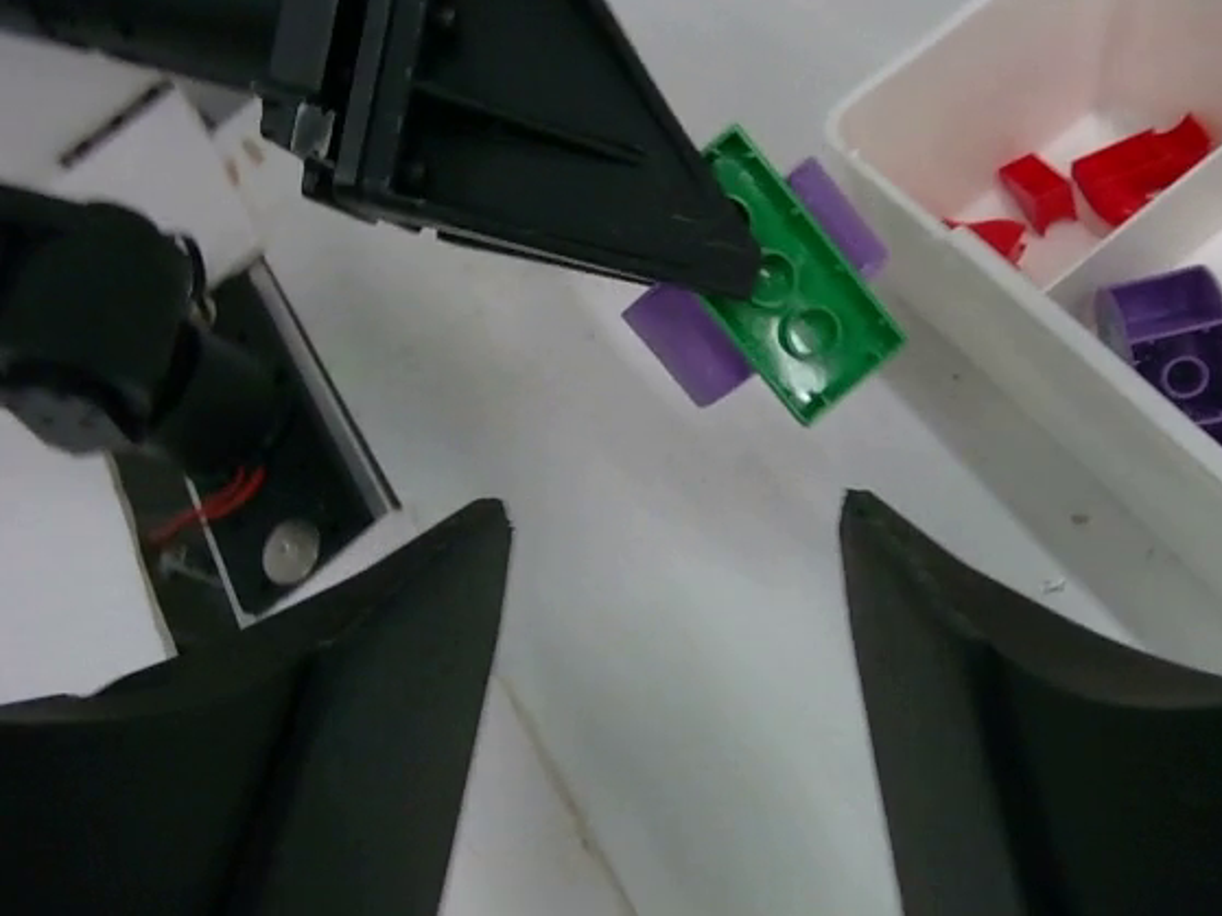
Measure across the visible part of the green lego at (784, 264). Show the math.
Physical span: about 3.1 cm
Endpoints: (715, 319), (824, 234)
Span in pixels = sqrt((824 - 715)^2 + (319 - 234)^2) = 138 px
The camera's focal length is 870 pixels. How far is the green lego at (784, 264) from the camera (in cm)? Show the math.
Distance = focal length * physical span / span in pixels = 870 * 3.1 / 138 = 19.5 cm
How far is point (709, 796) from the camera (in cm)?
30.1
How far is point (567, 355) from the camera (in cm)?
39.8
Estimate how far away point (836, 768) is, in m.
0.293
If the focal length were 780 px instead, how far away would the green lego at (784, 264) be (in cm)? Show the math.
Distance = focal length * physical span / span in pixels = 780 * 3.1 / 138 = 17.5 cm
